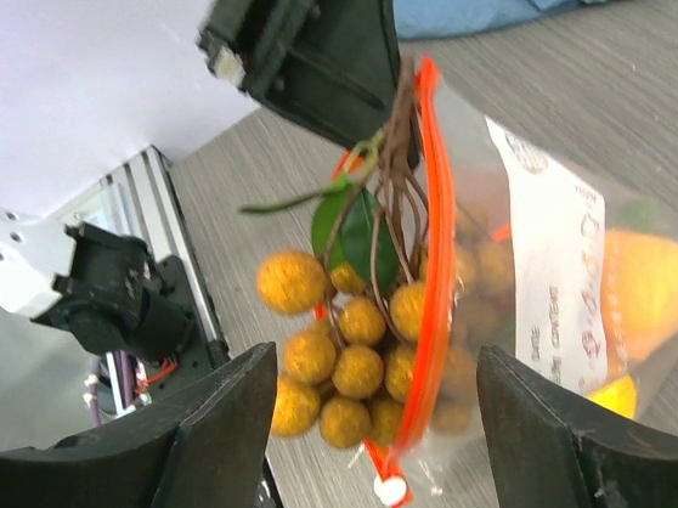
**Question:** If you listed the objects in the order a Hebrew reader scans a line, which comes last, the orange fruit at [633, 315] or the green leaf at [357, 225]?
**Answer:** the green leaf

**Question:** Panning which way, right or left, would carry the orange fruit at [633, 315] out of view before it ever reaches the centre?
**Answer:** left

**Question:** From the camera's view, does putting your hand on the right side of the green leaf at [357, 225] and pushing move the green leaf at [357, 225] toward the white label at [557, 212]?
**Answer:** no

